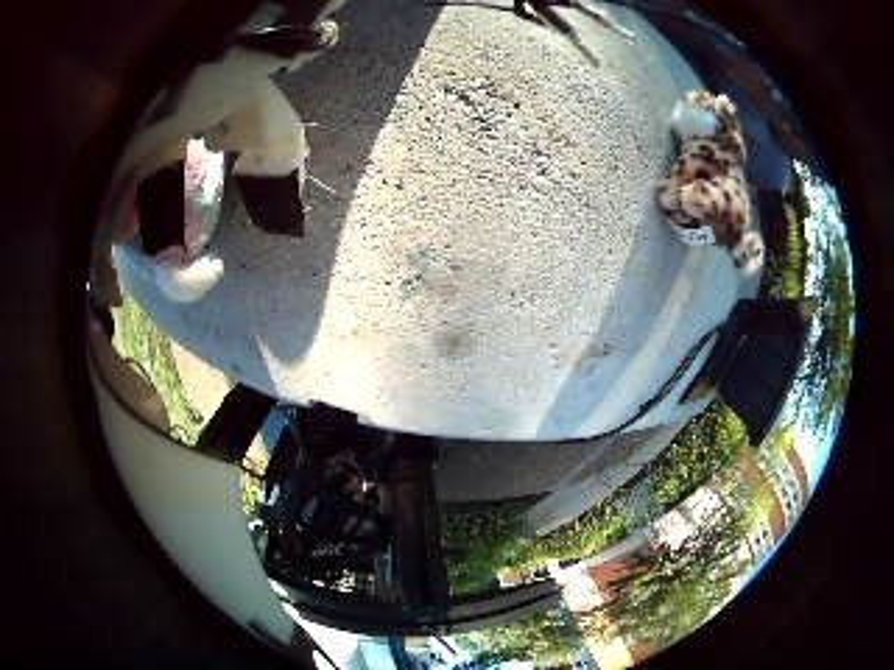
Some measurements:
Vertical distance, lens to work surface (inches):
4
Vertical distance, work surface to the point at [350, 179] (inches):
0
